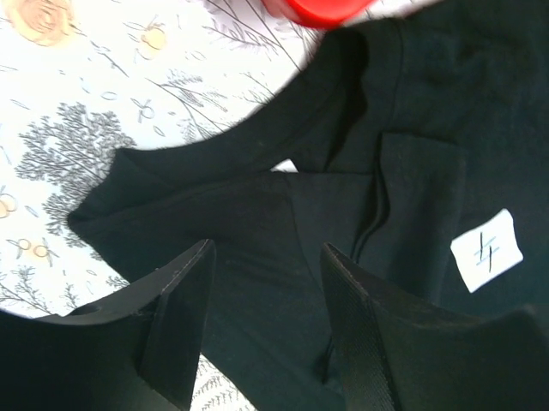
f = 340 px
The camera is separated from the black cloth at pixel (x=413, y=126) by 20 cm.
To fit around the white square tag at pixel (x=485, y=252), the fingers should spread 5 cm.
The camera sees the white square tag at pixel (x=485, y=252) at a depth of 24 cm.
